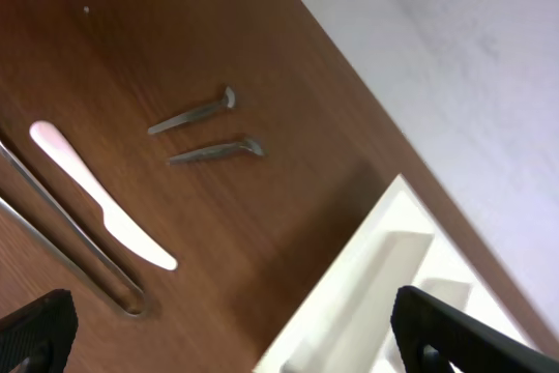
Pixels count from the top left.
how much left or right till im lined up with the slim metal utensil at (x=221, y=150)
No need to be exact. left: 2 centimetres
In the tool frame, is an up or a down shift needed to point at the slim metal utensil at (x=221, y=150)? down
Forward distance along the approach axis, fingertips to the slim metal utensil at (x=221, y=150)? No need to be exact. 29 centimetres
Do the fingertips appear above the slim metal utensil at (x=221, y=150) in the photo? no
